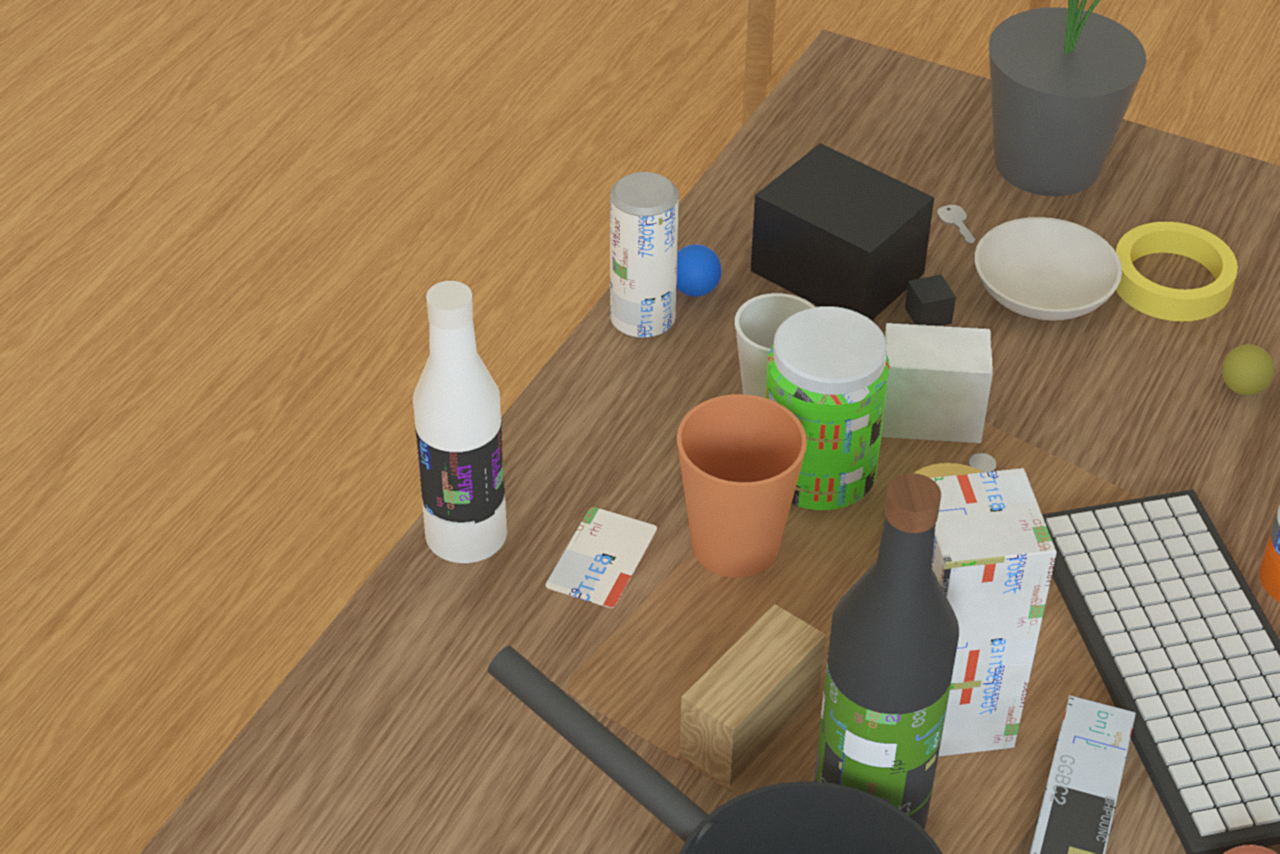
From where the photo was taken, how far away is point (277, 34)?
315.9 centimetres

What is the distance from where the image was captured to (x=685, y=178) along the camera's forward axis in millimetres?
2922

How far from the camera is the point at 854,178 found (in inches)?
68.69

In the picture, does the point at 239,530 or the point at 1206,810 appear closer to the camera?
the point at 1206,810

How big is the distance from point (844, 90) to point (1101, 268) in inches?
13.14

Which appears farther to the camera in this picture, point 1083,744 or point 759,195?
point 759,195

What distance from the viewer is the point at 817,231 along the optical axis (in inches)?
67.13

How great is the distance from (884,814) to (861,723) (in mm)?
60

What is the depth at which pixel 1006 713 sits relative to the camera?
140.7cm

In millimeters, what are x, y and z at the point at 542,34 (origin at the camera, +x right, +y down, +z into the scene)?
(-145, -582, 3165)

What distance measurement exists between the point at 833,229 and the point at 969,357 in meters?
0.170

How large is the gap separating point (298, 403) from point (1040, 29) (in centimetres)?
112.3

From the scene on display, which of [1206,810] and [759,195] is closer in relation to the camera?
[1206,810]

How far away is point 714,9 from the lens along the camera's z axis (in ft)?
10.550

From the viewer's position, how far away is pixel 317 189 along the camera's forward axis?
114.08 inches

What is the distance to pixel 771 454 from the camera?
60.58 inches

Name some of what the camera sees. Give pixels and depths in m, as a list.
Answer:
- jar (832, 400): 1.507 m
- card (601, 557): 1.556 m

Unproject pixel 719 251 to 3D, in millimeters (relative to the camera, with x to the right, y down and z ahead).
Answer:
(67, -148, 1806)
